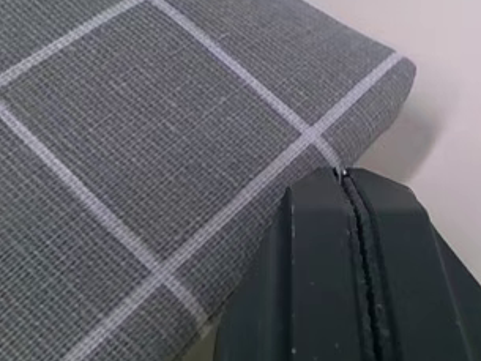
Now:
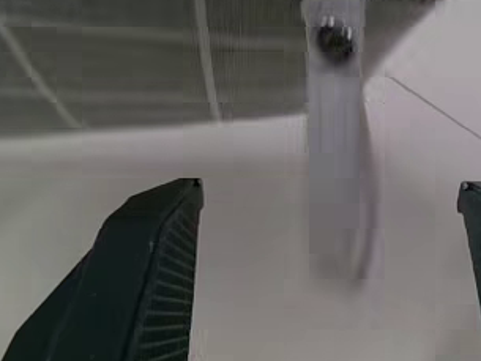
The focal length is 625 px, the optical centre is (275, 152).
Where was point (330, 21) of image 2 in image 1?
moved
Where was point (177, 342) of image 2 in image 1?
on the gripper
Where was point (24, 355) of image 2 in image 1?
on the gripper
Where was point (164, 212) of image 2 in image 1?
on the gripper
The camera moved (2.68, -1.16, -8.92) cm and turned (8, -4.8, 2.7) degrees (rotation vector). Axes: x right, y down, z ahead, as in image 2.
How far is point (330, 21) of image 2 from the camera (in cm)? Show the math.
Same point in image 1: it moved, so can't triangulate
Depth ≈ 9.9 cm
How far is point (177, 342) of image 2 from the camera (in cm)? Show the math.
Same point in image 1: it moves with the camera, so can't triangulate
Depth ≈ 7.6 cm
